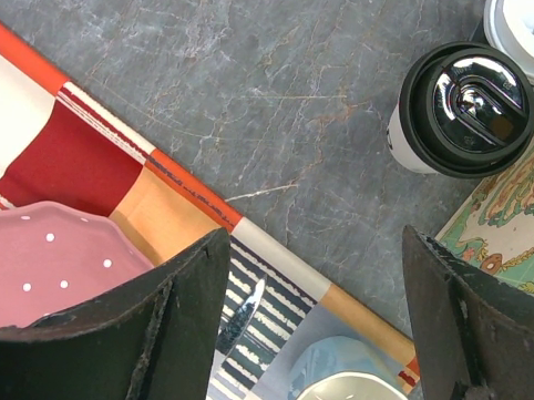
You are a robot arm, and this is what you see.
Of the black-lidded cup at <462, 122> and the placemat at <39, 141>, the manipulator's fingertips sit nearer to the black-lidded cup.
